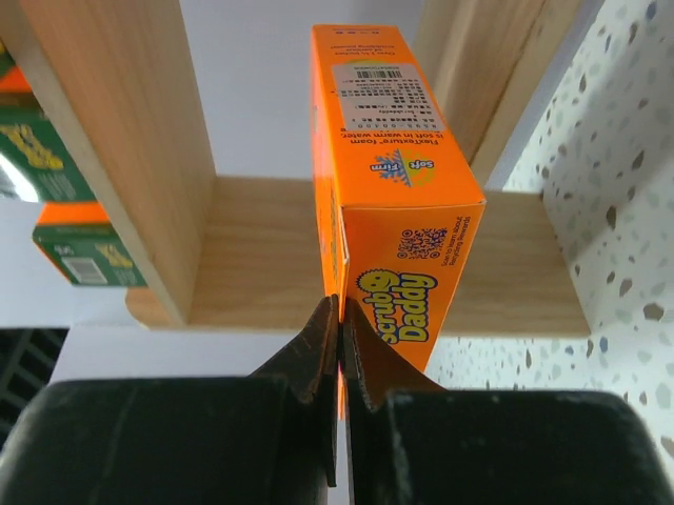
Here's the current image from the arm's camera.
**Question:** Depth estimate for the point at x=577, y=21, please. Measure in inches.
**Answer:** The point at x=577, y=21 sits about 18 in away.

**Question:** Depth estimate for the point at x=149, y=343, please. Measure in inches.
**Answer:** The point at x=149, y=343 sits about 42 in away.

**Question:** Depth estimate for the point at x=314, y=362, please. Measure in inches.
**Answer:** The point at x=314, y=362 sits about 3 in away.

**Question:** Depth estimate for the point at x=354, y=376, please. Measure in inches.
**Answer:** The point at x=354, y=376 sits about 3 in away.

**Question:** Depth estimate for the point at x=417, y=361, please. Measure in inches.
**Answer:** The point at x=417, y=361 sits about 7 in away.

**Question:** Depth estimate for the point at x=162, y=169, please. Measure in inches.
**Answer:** The point at x=162, y=169 sits about 12 in away.

